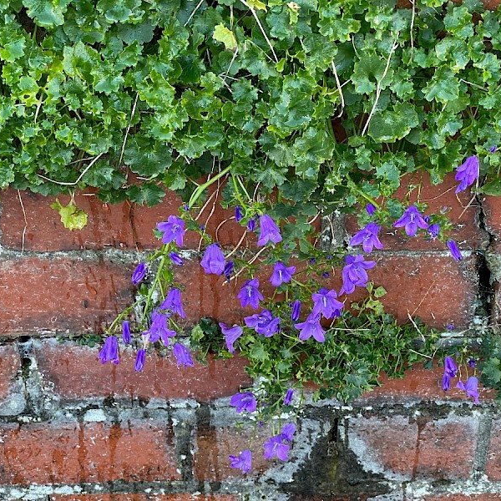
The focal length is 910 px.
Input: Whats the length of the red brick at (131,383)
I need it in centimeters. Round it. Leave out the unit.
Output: 21
